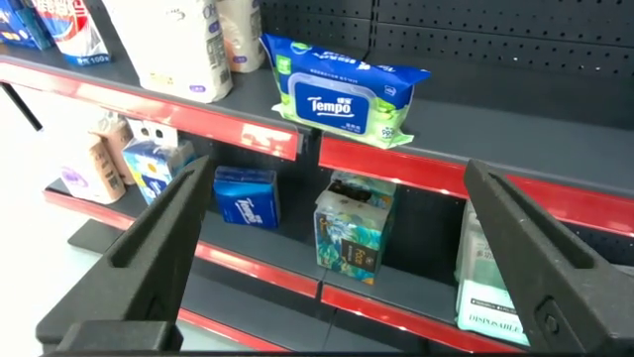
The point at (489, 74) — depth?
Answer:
~0.521 m
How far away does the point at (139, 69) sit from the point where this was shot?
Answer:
~0.459 m
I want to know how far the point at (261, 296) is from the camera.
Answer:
~0.883 m
